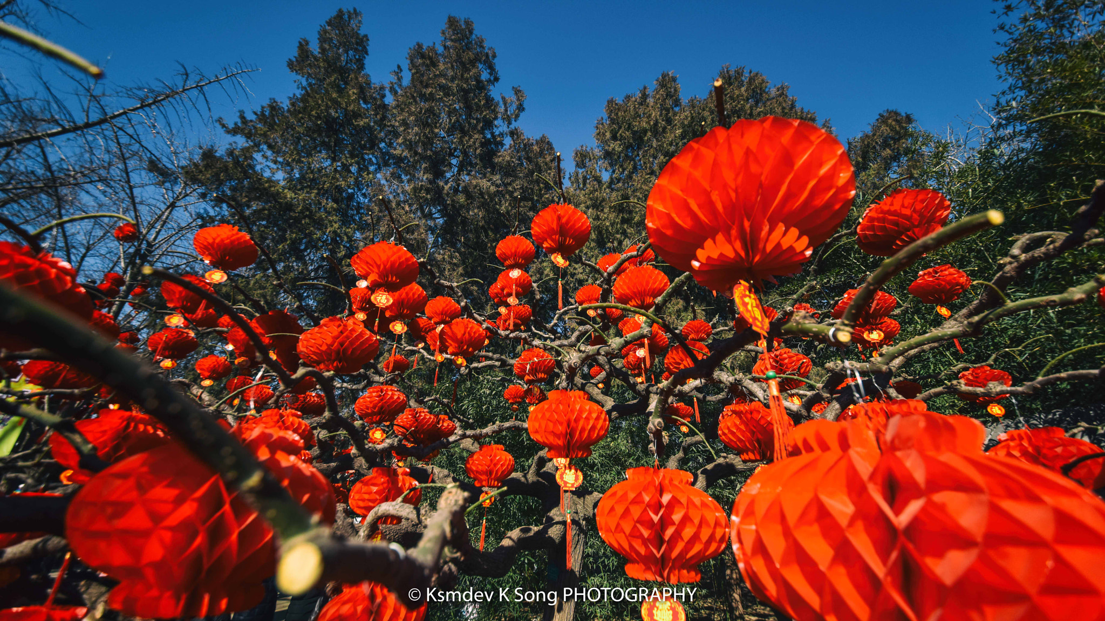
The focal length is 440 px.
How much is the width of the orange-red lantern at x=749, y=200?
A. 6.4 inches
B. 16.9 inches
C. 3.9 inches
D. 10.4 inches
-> D.
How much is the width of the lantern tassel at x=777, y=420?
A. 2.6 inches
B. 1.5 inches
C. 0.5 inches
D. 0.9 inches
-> D.
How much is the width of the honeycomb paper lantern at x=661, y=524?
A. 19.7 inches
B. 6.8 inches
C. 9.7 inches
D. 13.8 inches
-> C.
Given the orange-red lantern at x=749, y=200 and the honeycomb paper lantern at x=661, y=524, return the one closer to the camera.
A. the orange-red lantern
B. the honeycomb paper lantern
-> A.
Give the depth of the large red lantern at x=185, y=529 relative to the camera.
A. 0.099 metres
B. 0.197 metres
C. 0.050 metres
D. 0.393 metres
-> D.
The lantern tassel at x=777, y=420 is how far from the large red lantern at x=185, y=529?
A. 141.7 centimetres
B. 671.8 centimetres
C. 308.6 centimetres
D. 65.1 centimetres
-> D.
